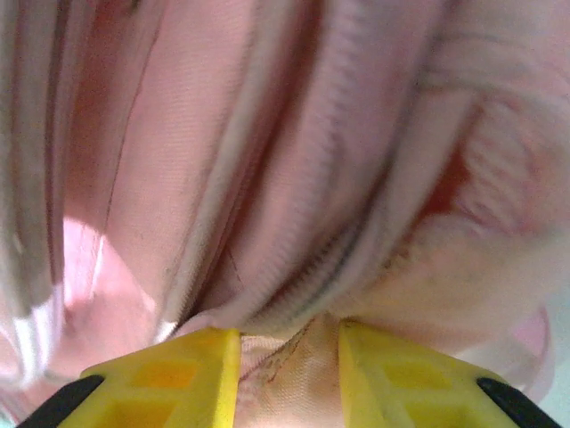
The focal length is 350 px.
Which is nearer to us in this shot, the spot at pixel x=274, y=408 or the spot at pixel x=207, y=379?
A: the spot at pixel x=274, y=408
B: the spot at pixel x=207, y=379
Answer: B: the spot at pixel x=207, y=379
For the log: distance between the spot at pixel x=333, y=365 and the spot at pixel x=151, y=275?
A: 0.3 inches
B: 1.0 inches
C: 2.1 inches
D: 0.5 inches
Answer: C: 2.1 inches
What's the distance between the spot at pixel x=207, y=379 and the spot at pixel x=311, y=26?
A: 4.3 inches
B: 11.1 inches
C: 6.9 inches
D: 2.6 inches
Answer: D: 2.6 inches
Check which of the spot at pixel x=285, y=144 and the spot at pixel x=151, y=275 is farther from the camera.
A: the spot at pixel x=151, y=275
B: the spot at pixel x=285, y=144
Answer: A: the spot at pixel x=151, y=275
